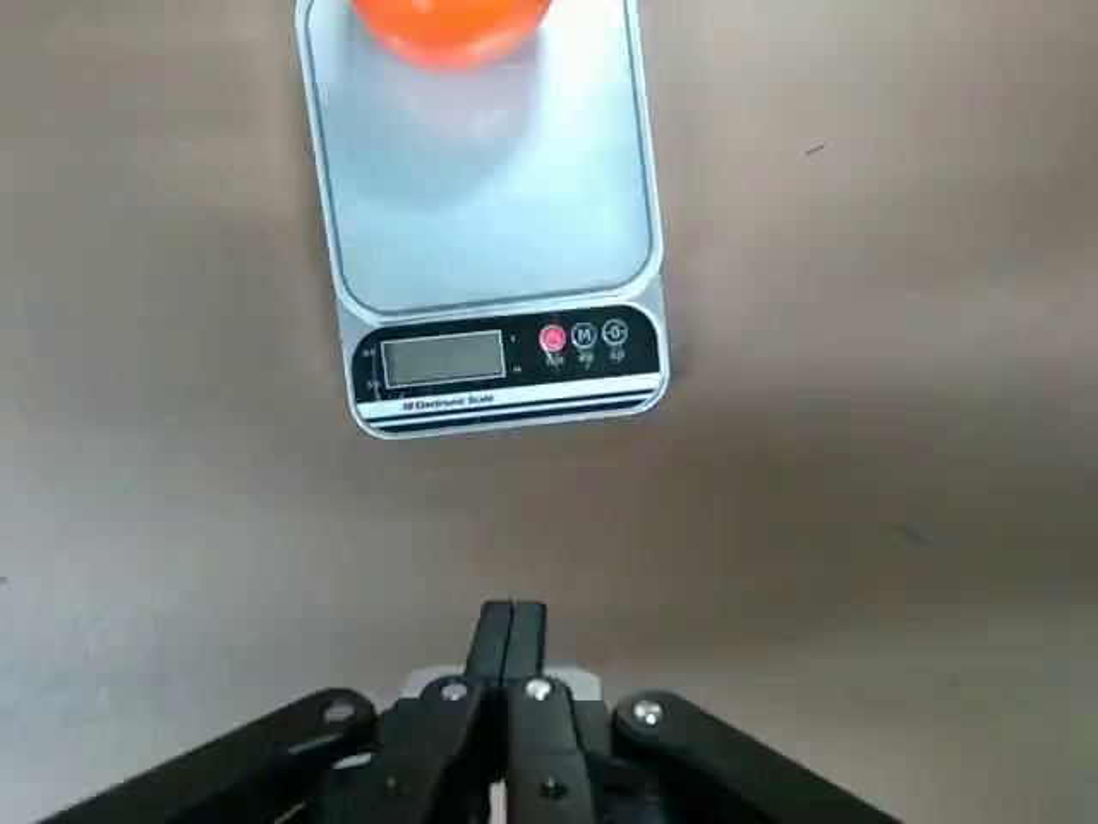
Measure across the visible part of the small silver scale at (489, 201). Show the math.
True size ≈ 14.3 cm
Edges: (324, 222), (655, 187)
Size in pixels = √((655 - 324)² + (222 - 187)²) = 333 px
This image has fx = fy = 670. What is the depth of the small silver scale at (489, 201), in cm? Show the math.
Depth = focal length × true size / size in pixels = 670 × 14.3 / 333 = 28.8 cm
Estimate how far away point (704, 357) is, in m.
0.33
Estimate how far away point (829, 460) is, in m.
0.34
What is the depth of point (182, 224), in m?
0.31
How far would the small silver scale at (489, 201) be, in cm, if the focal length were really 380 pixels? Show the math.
Depth = focal length × true size / size in pixels = 380 × 14.3 / 333 = 16.3 cm
